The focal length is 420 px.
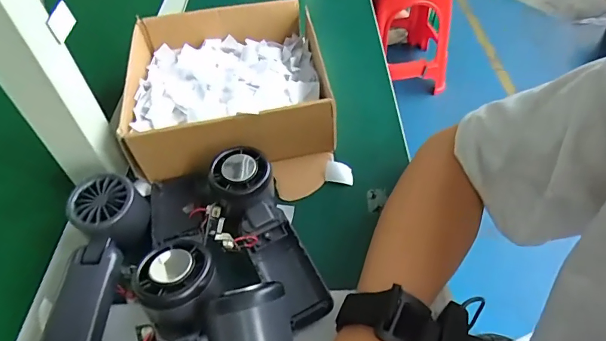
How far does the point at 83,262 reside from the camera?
1.147ft

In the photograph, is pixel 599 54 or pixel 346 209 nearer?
pixel 346 209

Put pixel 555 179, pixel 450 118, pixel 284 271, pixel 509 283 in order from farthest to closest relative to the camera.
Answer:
pixel 450 118 → pixel 509 283 → pixel 284 271 → pixel 555 179

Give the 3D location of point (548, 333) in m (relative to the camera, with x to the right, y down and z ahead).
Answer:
(0.199, 0.131, 0.336)

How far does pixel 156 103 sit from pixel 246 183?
14.0 centimetres

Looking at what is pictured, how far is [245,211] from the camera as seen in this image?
37.1 centimetres

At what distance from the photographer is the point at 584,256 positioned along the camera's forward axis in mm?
276

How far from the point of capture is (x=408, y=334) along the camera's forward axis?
0.264 m

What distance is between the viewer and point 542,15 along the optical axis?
197.9 centimetres

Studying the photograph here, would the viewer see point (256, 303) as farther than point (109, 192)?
No

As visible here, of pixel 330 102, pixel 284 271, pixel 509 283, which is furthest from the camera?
pixel 509 283

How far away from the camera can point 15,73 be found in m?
0.322

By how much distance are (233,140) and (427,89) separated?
134.1cm

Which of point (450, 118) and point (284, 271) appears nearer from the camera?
point (284, 271)

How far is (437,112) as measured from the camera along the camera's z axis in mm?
1660

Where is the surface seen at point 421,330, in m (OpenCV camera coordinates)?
(0.077, 0.104, 0.275)

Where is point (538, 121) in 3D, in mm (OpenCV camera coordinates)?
(162, -34, 279)

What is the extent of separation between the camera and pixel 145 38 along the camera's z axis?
517mm

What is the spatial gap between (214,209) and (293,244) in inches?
3.07

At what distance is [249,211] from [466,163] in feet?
0.616

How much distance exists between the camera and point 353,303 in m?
0.294

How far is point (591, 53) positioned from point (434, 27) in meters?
0.897

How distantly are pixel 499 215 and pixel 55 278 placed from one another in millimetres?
370
